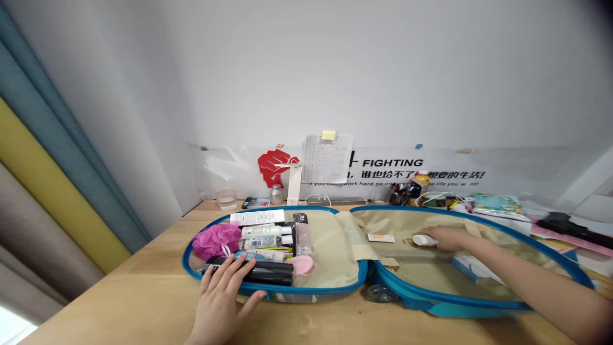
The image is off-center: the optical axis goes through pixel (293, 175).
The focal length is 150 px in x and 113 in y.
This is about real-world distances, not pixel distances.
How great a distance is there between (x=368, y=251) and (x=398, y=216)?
0.301 m

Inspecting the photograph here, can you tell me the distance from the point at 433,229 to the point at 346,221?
10.08 inches

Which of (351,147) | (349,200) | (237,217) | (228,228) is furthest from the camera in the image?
(349,200)

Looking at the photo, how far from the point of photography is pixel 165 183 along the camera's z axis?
1.996 feet

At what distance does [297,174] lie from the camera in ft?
2.278

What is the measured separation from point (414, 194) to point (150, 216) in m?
1.208

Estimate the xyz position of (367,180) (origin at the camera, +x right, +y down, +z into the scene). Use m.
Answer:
(0.375, 0.032, 0.761)

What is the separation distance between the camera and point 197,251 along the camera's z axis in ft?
1.259

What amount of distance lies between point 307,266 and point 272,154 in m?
0.543

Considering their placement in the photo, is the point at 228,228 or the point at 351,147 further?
the point at 351,147

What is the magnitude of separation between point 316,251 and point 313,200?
0.381m

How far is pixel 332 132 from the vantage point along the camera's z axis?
24.72 inches

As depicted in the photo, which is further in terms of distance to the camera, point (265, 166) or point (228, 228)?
point (265, 166)

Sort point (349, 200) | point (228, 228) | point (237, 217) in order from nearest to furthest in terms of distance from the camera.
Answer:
1. point (228, 228)
2. point (237, 217)
3. point (349, 200)

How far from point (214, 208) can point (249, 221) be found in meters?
0.370

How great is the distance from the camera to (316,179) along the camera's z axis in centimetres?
74.8

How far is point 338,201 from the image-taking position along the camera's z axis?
0.786 metres

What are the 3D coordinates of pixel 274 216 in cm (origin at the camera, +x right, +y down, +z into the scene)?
(-5.7, 17.5, 48.4)

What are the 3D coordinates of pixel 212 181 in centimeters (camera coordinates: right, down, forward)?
(-43.7, 4.2, 82.2)

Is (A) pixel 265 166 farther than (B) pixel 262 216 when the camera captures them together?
Yes

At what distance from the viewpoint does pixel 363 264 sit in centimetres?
30.5

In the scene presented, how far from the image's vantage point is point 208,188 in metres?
0.828

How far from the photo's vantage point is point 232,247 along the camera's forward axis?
0.404 meters
